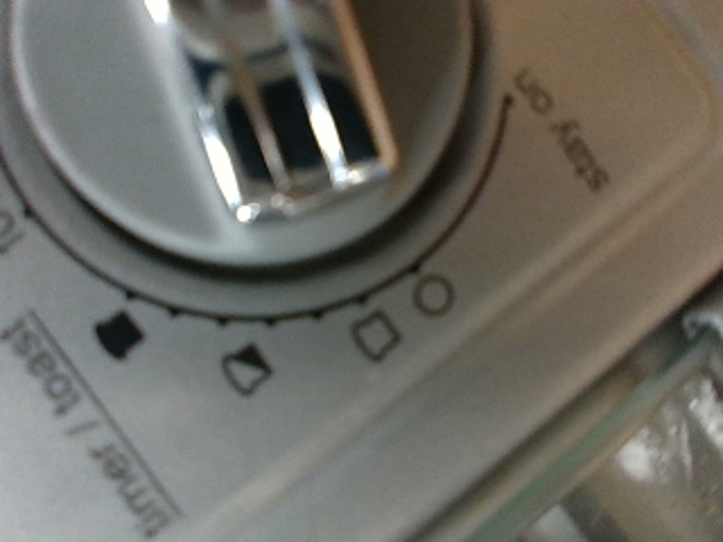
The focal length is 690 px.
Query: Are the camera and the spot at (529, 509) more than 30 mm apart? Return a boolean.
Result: True
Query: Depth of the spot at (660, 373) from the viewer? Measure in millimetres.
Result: 64 mm.
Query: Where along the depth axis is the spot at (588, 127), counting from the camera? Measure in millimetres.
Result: 61 mm.
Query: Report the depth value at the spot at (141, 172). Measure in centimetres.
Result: 5.2 cm.
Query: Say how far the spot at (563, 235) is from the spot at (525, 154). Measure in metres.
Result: 0.008 m.
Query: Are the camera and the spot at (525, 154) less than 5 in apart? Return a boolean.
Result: True
